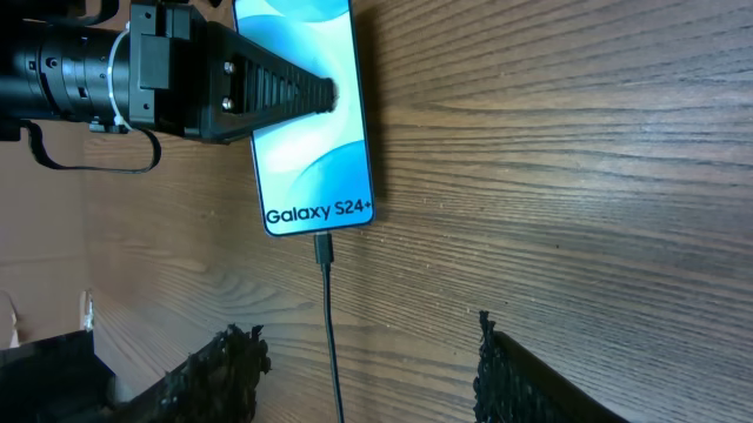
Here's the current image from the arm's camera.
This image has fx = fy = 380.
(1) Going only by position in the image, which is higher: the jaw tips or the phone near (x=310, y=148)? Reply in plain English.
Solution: In the image, the phone near (x=310, y=148) appears higher than the jaw tips.
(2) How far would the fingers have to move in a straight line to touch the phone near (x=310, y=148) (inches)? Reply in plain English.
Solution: The distance separating the phone near (x=310, y=148) from the fingertips is 6.9 in.
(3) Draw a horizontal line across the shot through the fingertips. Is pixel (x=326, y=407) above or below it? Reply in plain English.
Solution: In the shot, pixel (x=326, y=407) is below the fingertips.
